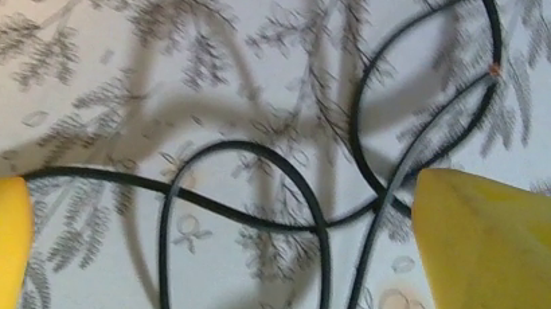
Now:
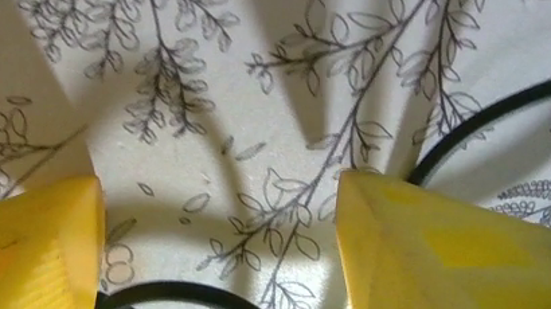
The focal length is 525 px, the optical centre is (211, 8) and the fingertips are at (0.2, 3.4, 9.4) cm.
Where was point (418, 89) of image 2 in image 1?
[344, 49]
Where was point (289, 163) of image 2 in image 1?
[278, 99]
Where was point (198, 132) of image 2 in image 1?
[225, 83]
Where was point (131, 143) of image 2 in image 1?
[187, 91]
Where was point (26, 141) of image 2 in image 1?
[130, 94]
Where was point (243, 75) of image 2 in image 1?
[245, 48]
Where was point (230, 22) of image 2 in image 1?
[235, 21]
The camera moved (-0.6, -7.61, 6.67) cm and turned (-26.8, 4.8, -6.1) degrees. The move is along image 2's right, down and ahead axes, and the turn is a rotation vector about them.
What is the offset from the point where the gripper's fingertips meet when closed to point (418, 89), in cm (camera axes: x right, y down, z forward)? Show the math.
In image 1: (344, 49)
Lens distortion: small
Without the rotation = (344, 49) rotated by (26.8, -4.8, 6.1) degrees = (313, -193)
Disparity in y = -193 - 89 = -282 px
Pixels from centre = -193 - 8 = -201 px
Depth = (focal length · move down - pixels from centre · move ahead) / disparity = (525 · (-7.61) - (-201) · 6.67) / (-282) = (-3995.25 - (-1340.67)) / (-282) = -2654.58 / (-282) = 9.4 cm
Right of the camera = (x - centre x) · depth / focal length = (418 - 211) · 9.4 / 525 = 3.7 cm
Down from the camera = (y - centre y) · depth / focal length = (89 - 8) · 9.4 / 525 = 1.5 cm
Offset = (right, down, depth) - fingertips = (3.7, 1.5, 9.4) - (0.2, 3.4, 9.4) = (3.5, -1.9, 0.0) cm
Would the fingertips close on that exact spot? maybe
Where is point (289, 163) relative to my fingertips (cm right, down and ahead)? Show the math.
In image 1: (278, 99)
Lens distortion: small
Without the rotation = (278, 99) rotated by (26.8, -4.8, 6.1) degrees = (237, -147)
Disparity in y = -147 - 163 = -310 px
Pixels from centre = -147 - 8 = -155 px
Depth = (focal length · move down - pixels from centre · move ahead) / disparity = (525 · (-7.61) - (-155) · 6.67) / (-310) = (-3995.25 - (-1033.85)) / (-310) = -2961.4 / (-310) = 9.6 cm
Right of the camera = (x - centre x) · depth / focal length = (289 - 211) · 9.6 / 525 = 1.4 cm
Down from the camera = (y - centre y) · depth / focal length = (163 - 8) · 9.6 / 525 = 2.8 cm
Offset = (right, down, depth) - fingertips = (1.4, 2.8, 9.6) - (0.2, 3.4, 9.4) = (1.2, -0.6, 0.2) cm
Would the fingertips close on that exact spot? yes
